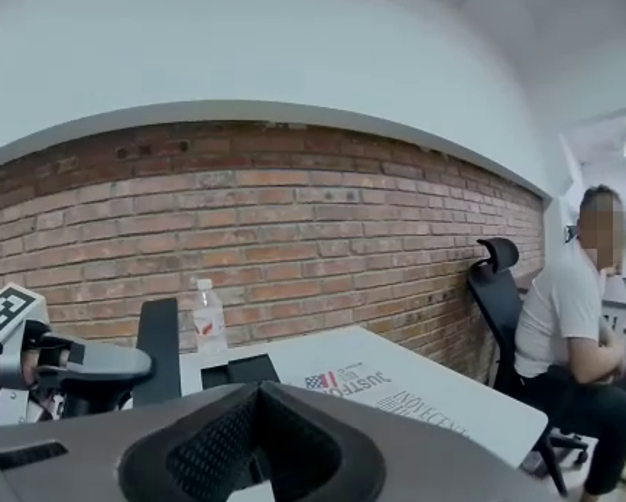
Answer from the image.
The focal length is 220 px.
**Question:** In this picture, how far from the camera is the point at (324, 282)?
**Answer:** ~72.8 cm

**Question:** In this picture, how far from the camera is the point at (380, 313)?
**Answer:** ~82.2 cm

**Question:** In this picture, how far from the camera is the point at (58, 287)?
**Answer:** ~37.2 cm

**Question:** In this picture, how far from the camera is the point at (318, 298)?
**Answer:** ~71.7 cm

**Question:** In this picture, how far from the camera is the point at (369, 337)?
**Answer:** ~65.1 cm

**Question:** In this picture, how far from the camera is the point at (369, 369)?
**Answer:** ~40.2 cm

